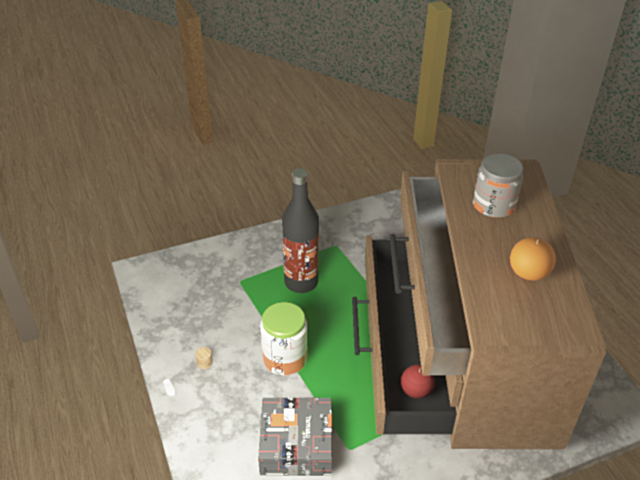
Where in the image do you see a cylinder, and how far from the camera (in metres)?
(203, 358), 1.462 metres

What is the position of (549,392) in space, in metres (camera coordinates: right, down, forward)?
(0.380, 0.253, 1.238)

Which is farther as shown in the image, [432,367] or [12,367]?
[12,367]

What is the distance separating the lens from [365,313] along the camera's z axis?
5.227ft

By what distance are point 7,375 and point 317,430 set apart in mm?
1708

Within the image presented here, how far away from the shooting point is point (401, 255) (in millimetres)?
1678

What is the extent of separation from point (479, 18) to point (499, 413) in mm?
2574

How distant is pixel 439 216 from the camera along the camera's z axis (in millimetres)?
1533

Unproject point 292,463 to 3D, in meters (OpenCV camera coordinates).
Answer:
(-0.047, 0.384, 1.284)

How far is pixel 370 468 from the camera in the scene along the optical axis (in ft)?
4.35

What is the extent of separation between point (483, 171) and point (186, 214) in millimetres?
2098

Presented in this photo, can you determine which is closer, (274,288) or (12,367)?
(274,288)

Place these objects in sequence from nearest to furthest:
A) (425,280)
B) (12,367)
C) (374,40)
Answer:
(425,280), (12,367), (374,40)

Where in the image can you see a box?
(295, 437)

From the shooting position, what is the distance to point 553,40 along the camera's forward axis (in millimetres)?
2752

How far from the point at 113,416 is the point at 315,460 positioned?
141.9 centimetres

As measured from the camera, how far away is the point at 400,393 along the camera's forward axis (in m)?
1.42

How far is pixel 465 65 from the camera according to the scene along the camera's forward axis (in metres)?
3.63

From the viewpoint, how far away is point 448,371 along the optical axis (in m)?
1.24
